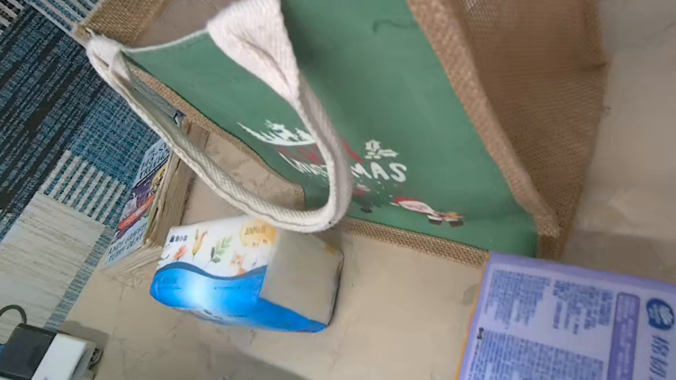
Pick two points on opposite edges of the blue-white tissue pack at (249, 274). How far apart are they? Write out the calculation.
Real size ≈ 15.4 cm
Edges: (163, 248), (334, 300)
Size in the image = sqrt((334 - 163)^2 + (300 - 248)^2) = 179 px
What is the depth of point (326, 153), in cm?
18.3
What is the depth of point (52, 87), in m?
0.624
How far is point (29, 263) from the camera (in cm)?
61.1
